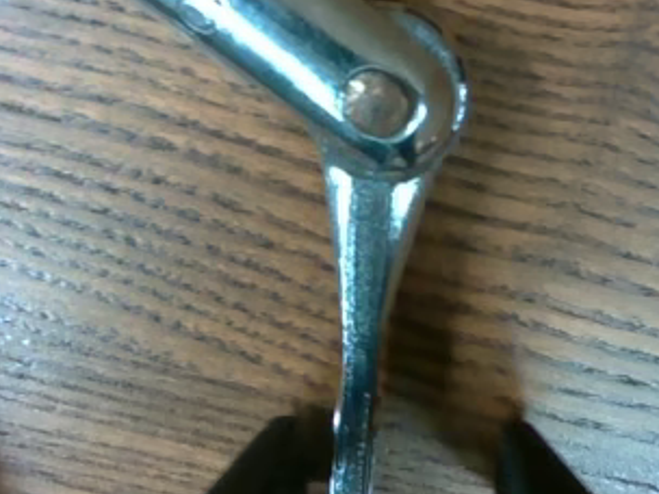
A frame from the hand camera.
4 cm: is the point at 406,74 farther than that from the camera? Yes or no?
yes
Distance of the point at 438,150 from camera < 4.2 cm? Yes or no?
no
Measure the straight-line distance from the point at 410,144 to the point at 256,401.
roughly 4.7 cm
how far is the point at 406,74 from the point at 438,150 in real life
roughly 0.9 cm
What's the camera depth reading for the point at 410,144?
roughly 7.0 cm
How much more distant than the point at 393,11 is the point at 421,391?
roughly 2.7 cm
